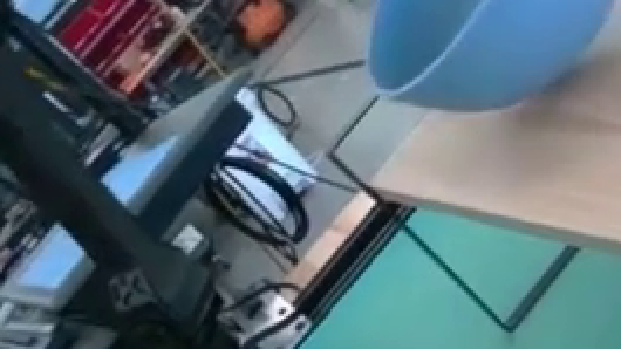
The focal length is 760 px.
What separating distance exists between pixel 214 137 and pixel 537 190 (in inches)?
38.82

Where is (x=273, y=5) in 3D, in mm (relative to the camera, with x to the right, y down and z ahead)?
(-232, -1022, 4827)

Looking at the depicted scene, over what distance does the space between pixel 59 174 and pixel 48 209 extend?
0.038 metres

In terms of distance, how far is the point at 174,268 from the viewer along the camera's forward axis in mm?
660

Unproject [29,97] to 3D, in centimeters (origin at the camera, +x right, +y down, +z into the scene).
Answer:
(-21.3, -5.7, 58.2)

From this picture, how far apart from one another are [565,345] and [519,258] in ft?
0.392

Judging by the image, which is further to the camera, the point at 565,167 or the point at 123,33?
the point at 123,33

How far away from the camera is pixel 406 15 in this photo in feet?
1.379

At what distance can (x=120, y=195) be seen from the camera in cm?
129.0

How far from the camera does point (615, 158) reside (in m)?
0.314

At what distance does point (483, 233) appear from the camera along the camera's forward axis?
0.658 m

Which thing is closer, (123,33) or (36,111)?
(36,111)

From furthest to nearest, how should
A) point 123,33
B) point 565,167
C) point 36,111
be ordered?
point 123,33, point 36,111, point 565,167

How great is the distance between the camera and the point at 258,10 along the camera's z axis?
4798 mm

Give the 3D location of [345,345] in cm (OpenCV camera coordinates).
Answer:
(3.2, 15.9, 68.8)

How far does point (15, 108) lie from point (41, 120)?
2.4 cm

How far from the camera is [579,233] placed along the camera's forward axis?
0.969 feet

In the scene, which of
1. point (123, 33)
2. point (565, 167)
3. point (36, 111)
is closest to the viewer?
point (565, 167)

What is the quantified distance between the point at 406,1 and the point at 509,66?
110 millimetres

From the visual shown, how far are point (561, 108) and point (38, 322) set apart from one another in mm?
1169

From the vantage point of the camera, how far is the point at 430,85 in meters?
0.332

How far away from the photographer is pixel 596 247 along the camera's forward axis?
29.4 cm
